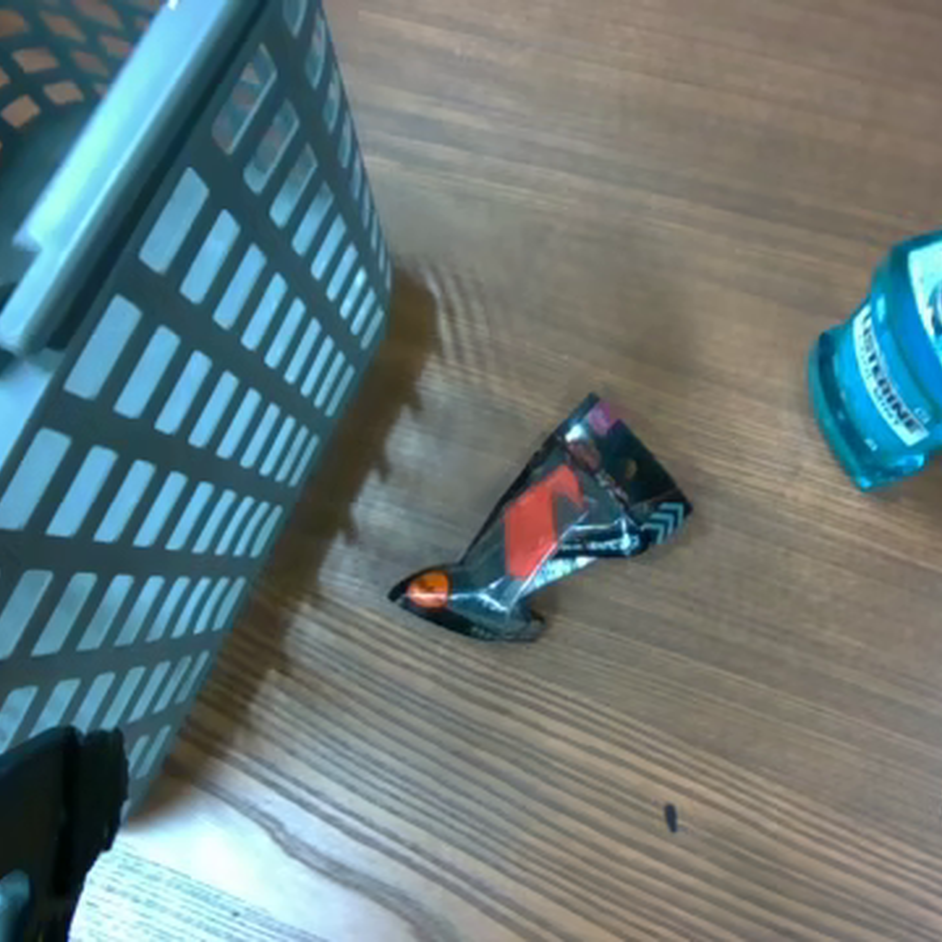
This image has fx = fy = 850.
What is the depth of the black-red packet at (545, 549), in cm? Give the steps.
Physical span ≈ 12.3 cm
Opposite edges: (461, 632), (646, 451)
Apparent span = sqrt((646 - 461)^2 + (632 - 451)^2) = 259 px
Depth = focal length * physical span / apparent span = 850 * 12.3 / 259 = 40.4 cm
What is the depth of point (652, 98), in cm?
46.4
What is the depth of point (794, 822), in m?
0.39
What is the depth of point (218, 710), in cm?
42.3
